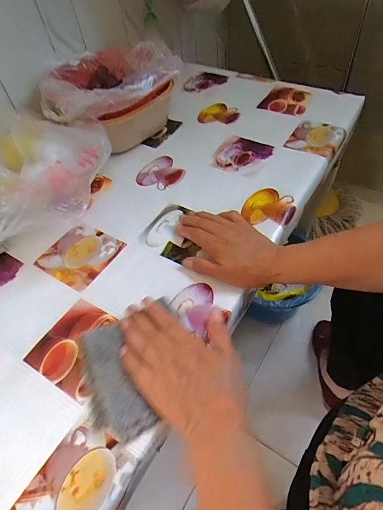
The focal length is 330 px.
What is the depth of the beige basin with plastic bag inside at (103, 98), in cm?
63.6
